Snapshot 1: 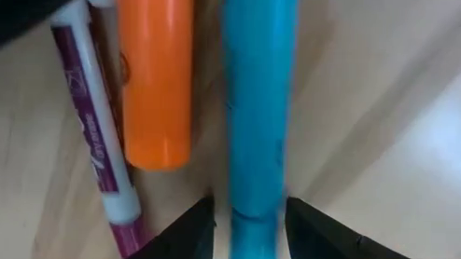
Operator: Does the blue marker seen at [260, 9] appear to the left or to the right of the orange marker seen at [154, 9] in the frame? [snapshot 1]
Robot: Right.
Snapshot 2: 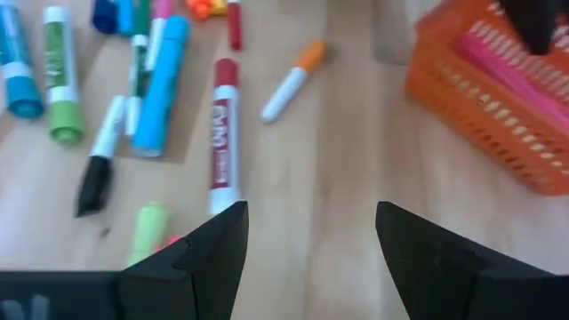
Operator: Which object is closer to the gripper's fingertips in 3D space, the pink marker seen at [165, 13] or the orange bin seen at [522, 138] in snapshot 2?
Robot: The orange bin.
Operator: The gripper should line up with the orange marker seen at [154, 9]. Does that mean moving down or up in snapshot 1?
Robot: Up.
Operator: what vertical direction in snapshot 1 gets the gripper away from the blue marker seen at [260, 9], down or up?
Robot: Down.
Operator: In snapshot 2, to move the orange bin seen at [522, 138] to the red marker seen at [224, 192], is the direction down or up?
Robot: Down.
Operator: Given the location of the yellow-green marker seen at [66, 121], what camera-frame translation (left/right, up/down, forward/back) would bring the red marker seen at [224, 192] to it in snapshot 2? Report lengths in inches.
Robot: 4.1 inches left, 1.7 inches up, 0.6 inches forward.
